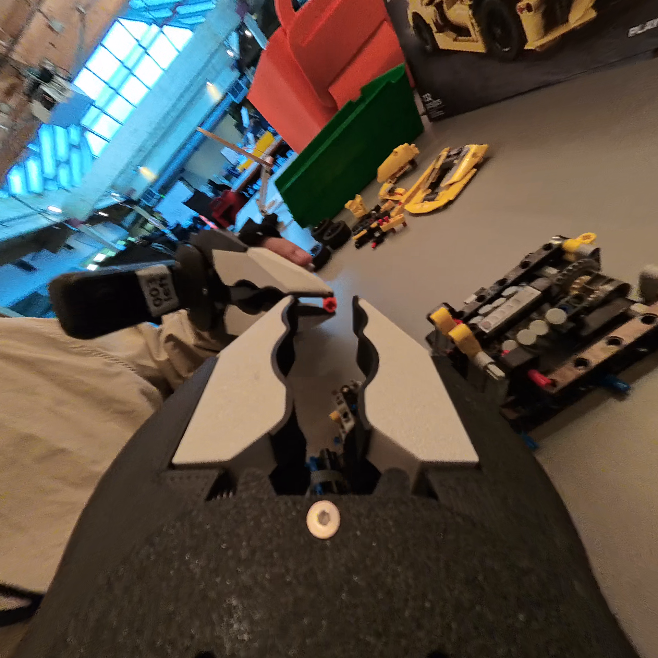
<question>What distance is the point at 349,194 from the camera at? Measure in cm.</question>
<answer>About 52.3 centimeters.</answer>
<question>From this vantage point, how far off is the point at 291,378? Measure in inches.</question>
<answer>About 12.6 inches.</answer>
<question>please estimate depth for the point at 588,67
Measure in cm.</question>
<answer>About 28.2 centimeters.</answer>
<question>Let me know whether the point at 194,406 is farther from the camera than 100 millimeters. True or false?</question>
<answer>False.</answer>
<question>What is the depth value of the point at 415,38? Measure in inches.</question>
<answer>About 15.6 inches.</answer>
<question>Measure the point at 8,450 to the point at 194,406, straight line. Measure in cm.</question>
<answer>About 29.5 centimeters.</answer>
